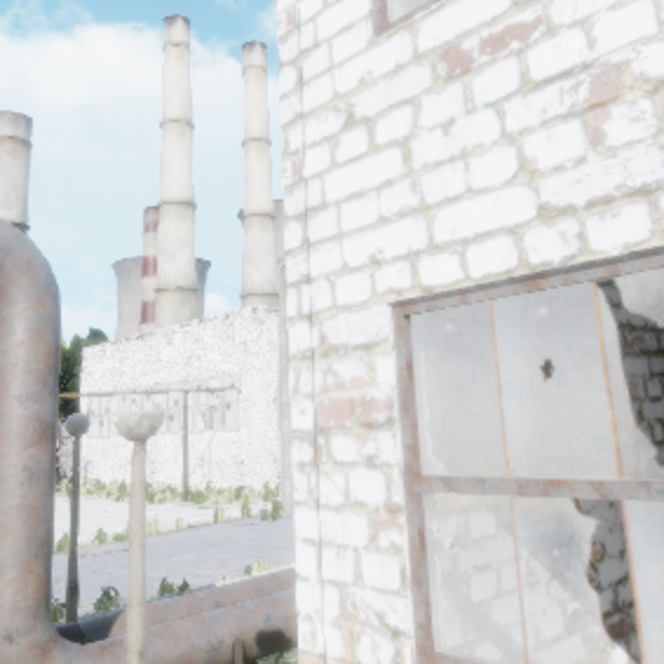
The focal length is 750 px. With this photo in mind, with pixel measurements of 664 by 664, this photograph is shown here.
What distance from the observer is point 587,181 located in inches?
146

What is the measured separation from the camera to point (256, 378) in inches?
1320

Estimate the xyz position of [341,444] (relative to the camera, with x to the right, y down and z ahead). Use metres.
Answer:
(0.08, 0.71, 5.21)

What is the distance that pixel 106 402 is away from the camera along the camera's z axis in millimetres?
48420

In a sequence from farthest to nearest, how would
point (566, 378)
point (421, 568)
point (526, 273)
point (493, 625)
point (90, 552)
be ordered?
1. point (90, 552)
2. point (566, 378)
3. point (493, 625)
4. point (421, 568)
5. point (526, 273)

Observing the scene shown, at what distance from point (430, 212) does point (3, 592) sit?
518cm

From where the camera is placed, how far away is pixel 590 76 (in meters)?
3.69

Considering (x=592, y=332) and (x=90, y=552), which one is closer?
(x=592, y=332)

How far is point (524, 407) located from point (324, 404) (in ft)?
7.93

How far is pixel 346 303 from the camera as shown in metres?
5.20

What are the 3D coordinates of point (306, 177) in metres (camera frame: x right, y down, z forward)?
(-0.18, -1.19, 5.59)

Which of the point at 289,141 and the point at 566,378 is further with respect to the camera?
the point at 566,378

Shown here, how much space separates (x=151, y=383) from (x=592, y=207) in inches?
1518

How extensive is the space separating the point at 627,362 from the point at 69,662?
6184mm

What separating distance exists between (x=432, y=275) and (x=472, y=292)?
31 centimetres

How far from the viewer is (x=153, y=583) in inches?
683

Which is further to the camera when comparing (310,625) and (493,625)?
(493,625)

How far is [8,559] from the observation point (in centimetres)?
721

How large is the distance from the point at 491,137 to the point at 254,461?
2987cm

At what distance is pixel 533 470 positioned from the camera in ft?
22.7

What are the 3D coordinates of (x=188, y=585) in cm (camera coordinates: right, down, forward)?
(-269, 477, 1590)

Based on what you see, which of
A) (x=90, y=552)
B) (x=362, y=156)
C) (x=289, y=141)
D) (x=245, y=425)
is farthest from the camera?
(x=245, y=425)

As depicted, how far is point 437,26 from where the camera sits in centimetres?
455
